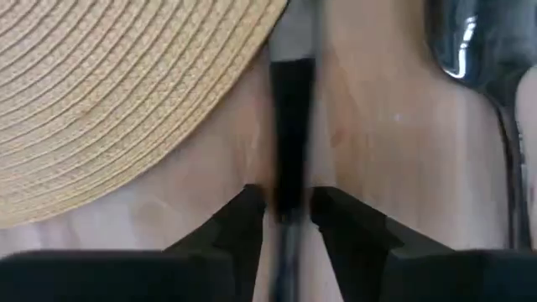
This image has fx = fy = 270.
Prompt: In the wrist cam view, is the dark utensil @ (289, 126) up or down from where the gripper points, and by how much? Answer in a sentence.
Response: Measured in the wrist cam image, the dark utensil @ (289, 126)'s vertical distance from the end effector's aim line is 3.2cm up.

